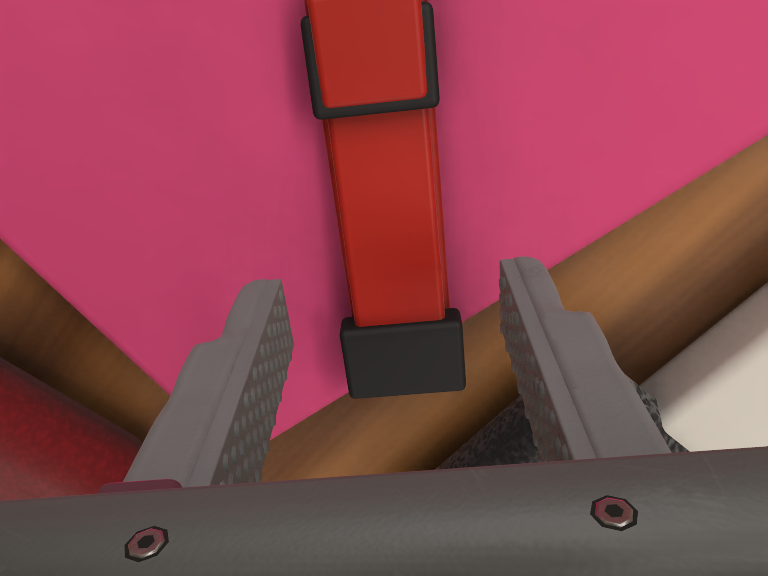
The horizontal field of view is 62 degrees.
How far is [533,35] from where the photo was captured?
0.566ft

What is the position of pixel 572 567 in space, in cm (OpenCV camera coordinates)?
(1.8, 2.7, 6.2)

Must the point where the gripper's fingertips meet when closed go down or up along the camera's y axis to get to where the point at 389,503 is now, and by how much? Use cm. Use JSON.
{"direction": "down", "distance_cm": 2.0}

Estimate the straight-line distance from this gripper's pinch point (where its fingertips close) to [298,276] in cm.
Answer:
5.2

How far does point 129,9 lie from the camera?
17.1cm

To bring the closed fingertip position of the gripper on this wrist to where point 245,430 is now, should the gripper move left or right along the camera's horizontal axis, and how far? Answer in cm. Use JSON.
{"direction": "left", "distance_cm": 2.8}

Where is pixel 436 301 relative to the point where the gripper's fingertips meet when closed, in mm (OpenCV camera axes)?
(14, 0, 31)

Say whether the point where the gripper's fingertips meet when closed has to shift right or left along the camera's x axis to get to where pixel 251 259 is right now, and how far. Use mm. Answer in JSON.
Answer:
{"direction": "left", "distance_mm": 44}

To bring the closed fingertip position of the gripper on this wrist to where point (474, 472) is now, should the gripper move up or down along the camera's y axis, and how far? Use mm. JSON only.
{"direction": "down", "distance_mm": 18}

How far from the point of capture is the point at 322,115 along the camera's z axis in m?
0.171

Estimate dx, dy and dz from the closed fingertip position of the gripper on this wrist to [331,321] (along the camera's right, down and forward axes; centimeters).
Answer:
(-2.0, 0.7, 5.0)

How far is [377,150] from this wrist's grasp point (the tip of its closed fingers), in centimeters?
4.5

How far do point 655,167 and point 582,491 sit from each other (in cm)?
14.3

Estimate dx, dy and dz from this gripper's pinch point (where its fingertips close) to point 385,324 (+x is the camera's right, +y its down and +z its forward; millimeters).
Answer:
(-2, 7, 34)

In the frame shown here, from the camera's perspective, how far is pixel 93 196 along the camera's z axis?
0.641ft

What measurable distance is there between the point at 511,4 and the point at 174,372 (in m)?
0.158

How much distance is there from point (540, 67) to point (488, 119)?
0.019 m

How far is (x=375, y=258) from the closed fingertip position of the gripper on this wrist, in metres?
0.030

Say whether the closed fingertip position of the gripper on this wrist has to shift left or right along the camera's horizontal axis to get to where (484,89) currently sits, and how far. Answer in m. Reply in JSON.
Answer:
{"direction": "right", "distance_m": 0.026}

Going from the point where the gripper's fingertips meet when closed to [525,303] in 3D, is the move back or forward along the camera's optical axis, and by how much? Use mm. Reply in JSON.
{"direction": "back", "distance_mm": 27}
